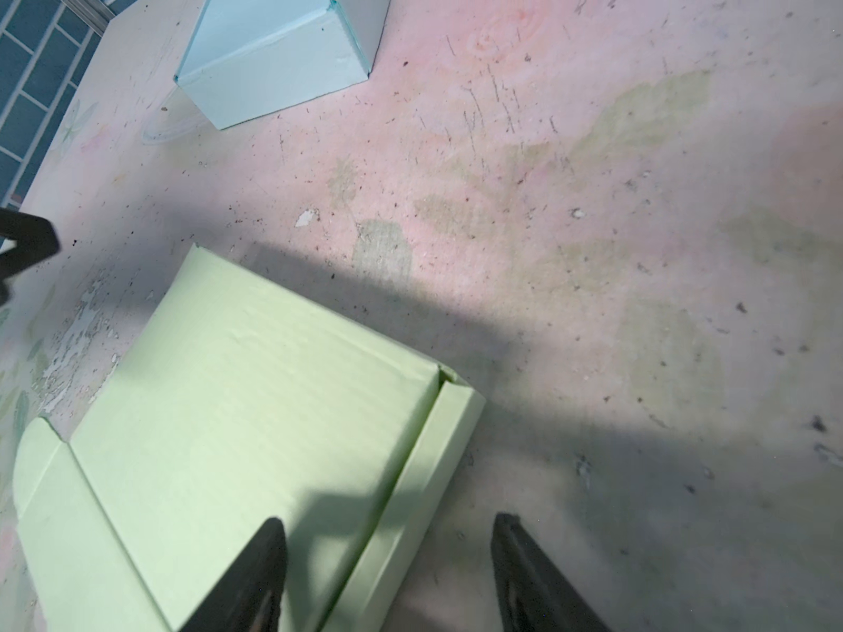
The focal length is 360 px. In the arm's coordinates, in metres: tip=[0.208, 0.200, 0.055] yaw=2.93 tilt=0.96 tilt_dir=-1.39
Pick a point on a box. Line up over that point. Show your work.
Box: pixel (271, 53)
Where the gripper would land: (379, 534)
Error right in the picture ≈ -0.078 m
Error up in the picture ≈ 0.250 m
Picture right, in the arm's axes = (cos(yaw), sin(yaw)) = (cos(2.93), sin(2.93)) = (-0.978, 0.210)
Picture up, in the arm's axes = (-sin(yaw), cos(yaw)) = (-0.210, -0.978)
Move = error right · picture right + error up · picture up = -0.078 · (-0.978, 0.210) + 0.250 · (-0.210, -0.978) = (0.024, -0.261) m
Target = tip + move = (0.208, 0.200) + (0.024, -0.261) = (0.232, -0.061) m
Length of the move = √(0.024² + (-0.261)²) = 0.262 m
Lined up to begin with (within 0.02 m)? 0.262 ≥ 0.02, so no
